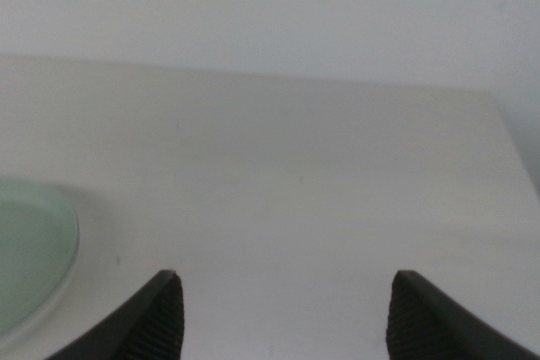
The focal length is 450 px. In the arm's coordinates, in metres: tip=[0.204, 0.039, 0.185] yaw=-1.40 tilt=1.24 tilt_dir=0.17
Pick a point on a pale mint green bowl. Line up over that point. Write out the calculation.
Pale mint green bowl: at (0, 254)
Spot straight below the gripper: below the picture
Gap right in the picture ≈ -0.221 m
Gap up in the picture ≈ 0.172 m
Picture right, in the arm's axes = (cos(yaw), sin(yaw)) = (cos(-1.40), sin(-1.40)) = (0.170, -0.985)
Picture up, in the arm's axes = (-sin(yaw), cos(yaw)) = (0.985, 0.170)
Move = gap right · picture right + gap up · picture up = -0.221 · (0.170, -0.985) + 0.172 · (0.985, 0.170) = (0.132, 0.247) m
Target = tip + move = (0.204, 0.039) + (0.132, 0.247) = (0.336, 0.286) m
Length of the move = √(0.132² + 0.247²) = 0.280 m
Already lined up (within 0.02 m)? 0.280 ≥ 0.02, so no
